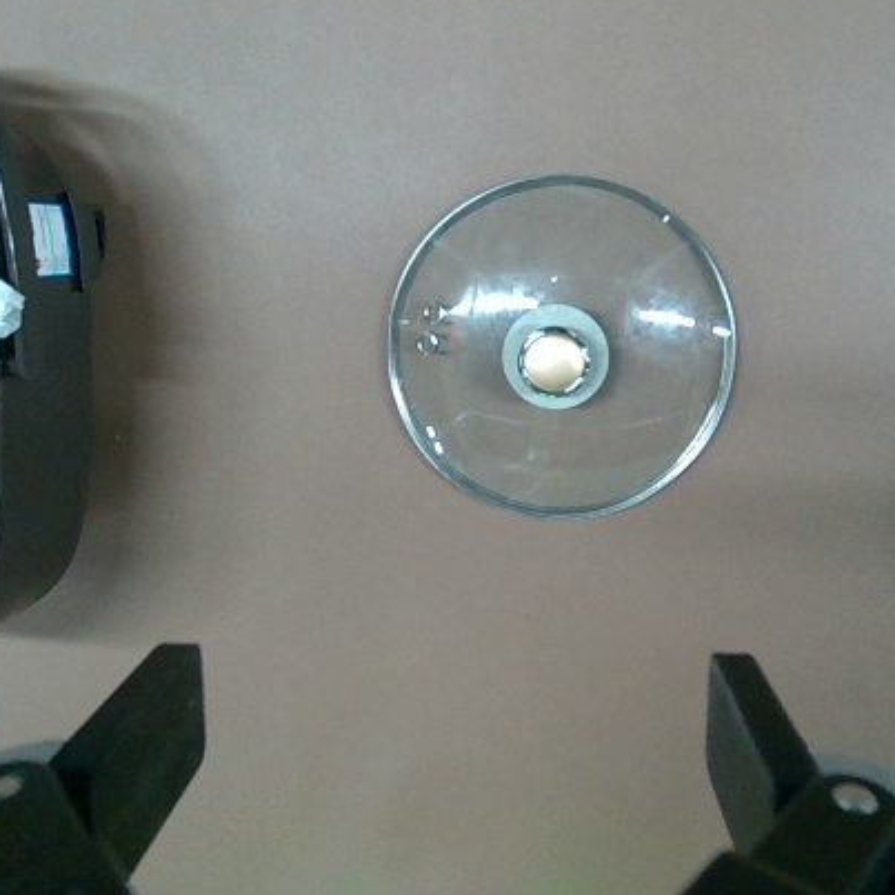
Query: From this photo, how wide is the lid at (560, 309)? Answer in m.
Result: About 0.240 metres, judging by the image.
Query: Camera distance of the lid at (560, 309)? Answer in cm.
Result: Maybe 56.3 centimetres.
